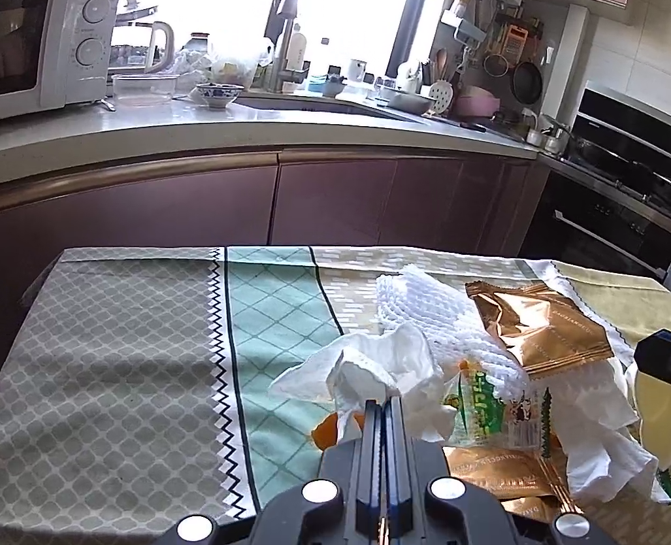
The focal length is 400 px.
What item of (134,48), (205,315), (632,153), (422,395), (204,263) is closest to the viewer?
(422,395)

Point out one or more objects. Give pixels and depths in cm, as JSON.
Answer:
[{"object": "tablecloth", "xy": [114, 357], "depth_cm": 23.0}]

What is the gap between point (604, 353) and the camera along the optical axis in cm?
17.7

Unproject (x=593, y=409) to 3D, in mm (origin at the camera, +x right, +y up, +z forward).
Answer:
(137, -71, 174)

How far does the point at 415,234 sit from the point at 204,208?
0.671 meters

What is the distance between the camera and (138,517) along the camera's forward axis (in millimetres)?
145

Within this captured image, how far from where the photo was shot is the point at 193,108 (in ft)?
2.130

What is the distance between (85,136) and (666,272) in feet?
6.148

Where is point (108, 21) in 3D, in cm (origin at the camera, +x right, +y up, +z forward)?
(-39.1, 42.7, 49.9)

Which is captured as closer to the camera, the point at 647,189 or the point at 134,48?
the point at 134,48

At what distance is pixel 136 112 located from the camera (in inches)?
21.84

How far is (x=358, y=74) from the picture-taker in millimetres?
1371

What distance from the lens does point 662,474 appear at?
201 mm

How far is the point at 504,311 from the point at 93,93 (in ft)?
2.296

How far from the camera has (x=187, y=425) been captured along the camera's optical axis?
0.667 feet

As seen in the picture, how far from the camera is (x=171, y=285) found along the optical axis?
12.41 inches

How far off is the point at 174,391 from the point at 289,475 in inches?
3.43

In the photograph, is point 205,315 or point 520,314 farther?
point 205,315
